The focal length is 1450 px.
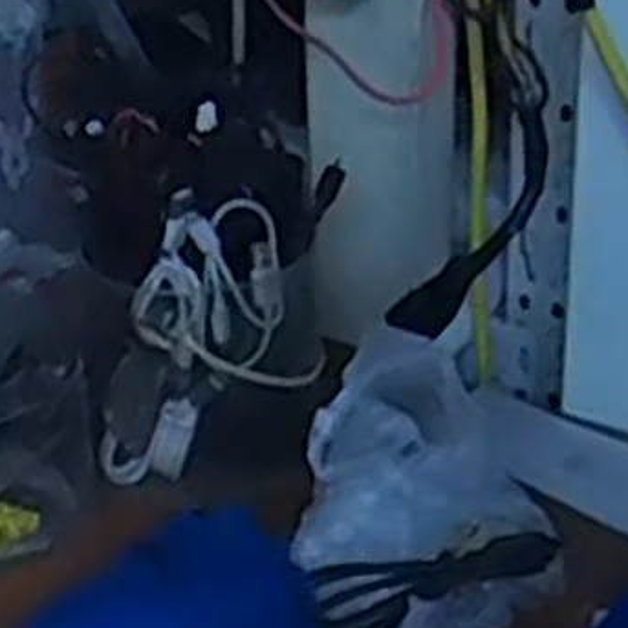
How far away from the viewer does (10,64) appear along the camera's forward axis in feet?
2.85

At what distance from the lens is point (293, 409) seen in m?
0.73

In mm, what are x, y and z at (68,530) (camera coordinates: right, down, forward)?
(-119, 104, 702)

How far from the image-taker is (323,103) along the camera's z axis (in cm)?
81.9

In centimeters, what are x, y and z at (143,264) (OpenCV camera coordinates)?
(-7.8, -2.3, 66.9)

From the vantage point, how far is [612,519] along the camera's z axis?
0.70 metres

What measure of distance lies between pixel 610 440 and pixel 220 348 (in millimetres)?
219

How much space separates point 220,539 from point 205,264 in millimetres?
136

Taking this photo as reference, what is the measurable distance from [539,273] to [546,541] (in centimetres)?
22.3

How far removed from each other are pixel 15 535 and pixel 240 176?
7.79 inches

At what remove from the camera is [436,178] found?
83.4 centimetres

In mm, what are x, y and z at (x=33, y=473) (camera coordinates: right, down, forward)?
(-131, 74, 677)

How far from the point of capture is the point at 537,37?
0.78 meters

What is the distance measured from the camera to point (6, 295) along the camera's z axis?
749mm

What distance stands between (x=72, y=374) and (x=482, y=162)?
28.1 cm

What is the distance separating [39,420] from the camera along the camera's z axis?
0.67 metres

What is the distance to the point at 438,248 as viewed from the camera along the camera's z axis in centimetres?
86.5
